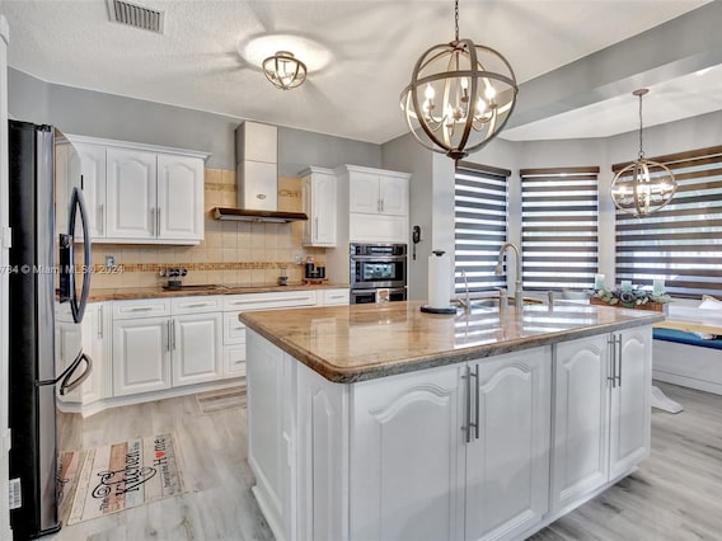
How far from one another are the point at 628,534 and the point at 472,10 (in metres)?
2.85

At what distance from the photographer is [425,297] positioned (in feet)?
14.7

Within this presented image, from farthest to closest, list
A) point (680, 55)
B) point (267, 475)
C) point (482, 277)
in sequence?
point (482, 277) → point (680, 55) → point (267, 475)

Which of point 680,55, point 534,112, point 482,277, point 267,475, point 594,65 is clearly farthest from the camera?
point 482,277

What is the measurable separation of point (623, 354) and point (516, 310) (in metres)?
0.55

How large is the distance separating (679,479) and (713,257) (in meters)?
3.26

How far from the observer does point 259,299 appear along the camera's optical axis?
146 inches

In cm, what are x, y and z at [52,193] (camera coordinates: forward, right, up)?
(169, -133, 33)

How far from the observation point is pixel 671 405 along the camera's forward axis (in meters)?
3.07

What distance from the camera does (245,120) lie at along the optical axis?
417cm

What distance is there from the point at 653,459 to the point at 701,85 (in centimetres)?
337

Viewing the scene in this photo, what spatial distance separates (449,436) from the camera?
1335 mm

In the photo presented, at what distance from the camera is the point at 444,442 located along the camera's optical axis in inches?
52.2

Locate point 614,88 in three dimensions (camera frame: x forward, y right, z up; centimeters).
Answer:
(276, 183, 131)

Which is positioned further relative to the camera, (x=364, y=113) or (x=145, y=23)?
(x=364, y=113)

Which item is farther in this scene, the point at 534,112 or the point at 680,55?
the point at 534,112

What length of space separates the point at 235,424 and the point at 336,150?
3.30 metres

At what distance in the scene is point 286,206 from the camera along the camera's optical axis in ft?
14.7

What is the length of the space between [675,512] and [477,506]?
1.19 metres

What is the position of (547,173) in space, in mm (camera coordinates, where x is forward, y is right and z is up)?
(5258, 2546, 1328)

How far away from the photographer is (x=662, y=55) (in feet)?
7.93

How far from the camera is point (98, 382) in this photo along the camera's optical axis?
3.08 metres
